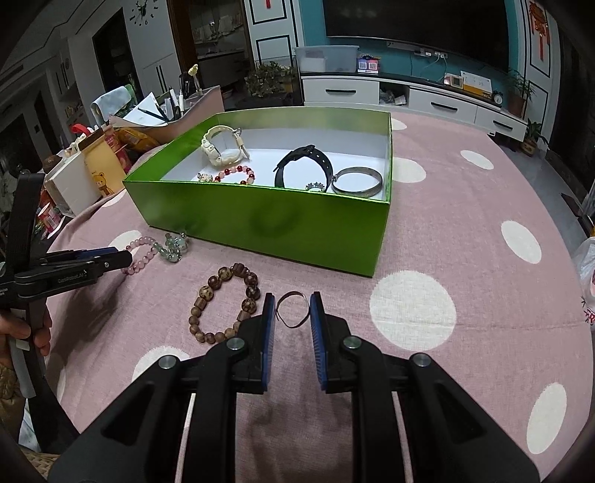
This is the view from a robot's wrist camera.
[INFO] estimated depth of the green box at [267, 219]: 6.4 inches
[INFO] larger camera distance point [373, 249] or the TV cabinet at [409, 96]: the TV cabinet at [409, 96]
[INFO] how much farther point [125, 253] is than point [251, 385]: 5.3 inches
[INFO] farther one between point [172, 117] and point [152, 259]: point [172, 117]
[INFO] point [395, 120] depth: 16.4 inches
